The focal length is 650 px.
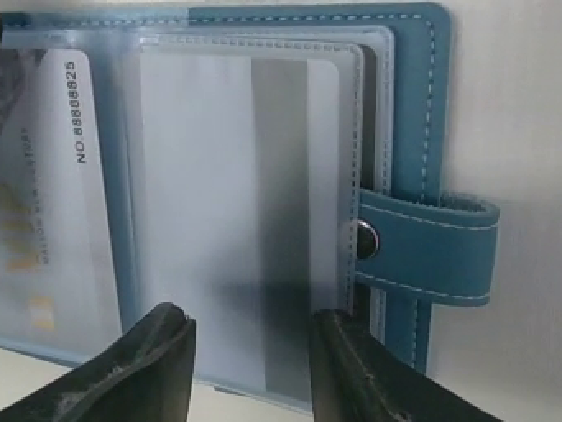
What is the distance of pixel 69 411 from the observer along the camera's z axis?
0.264 ft

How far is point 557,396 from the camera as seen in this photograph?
0.498 ft

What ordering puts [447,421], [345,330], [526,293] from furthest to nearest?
1. [526,293]
2. [345,330]
3. [447,421]

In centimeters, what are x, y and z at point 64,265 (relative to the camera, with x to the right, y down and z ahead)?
(-5.9, 1.5, 17.3)

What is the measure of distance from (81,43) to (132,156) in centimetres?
2.9

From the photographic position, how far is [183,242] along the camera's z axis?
15.7cm

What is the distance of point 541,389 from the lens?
0.500 feet

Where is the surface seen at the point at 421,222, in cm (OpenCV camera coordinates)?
(2.9, 0.3, 13.5)

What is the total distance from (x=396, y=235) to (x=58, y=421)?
0.273 ft

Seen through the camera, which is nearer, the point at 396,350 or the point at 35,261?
the point at 396,350

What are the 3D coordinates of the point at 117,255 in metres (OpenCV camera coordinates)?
(-0.042, 0.012, 0.165)

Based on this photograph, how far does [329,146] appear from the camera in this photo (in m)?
0.138

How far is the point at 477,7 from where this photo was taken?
13.1cm

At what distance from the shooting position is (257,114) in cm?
14.1

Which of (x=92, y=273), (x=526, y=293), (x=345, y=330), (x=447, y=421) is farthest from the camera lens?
(x=92, y=273)

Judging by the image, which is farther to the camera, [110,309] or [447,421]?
[110,309]

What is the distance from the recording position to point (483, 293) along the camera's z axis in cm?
13.9

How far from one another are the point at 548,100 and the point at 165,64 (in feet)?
0.267

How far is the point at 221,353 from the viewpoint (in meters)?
0.166

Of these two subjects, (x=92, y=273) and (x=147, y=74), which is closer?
(x=147, y=74)

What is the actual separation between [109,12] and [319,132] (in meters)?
0.062

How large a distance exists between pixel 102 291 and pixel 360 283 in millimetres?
70
